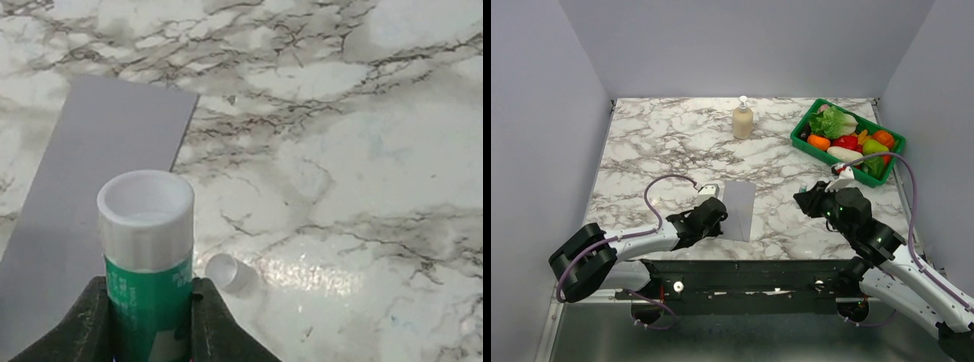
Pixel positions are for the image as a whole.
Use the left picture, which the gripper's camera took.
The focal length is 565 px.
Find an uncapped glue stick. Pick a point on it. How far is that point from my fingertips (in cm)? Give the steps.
Where the fingertips would meet: at (155, 293), depth ≈ 14.9 cm
Uncapped glue stick: at (147, 251), depth ≈ 11.1 cm
Forward = object depth - fingertip depth = 11.1 - 14.9 = -3.8 cm
Right of the fingertips ≈ 0.0 cm
Down from the fingertips ≈ -1.3 cm
Total distance = √(forward² + right² + down²) = √((-3.8)² + 0.0² + (-1.3)²) = 4.0 cm
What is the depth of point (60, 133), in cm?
42.6
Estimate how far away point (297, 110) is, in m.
0.35
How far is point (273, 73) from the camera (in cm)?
36.1
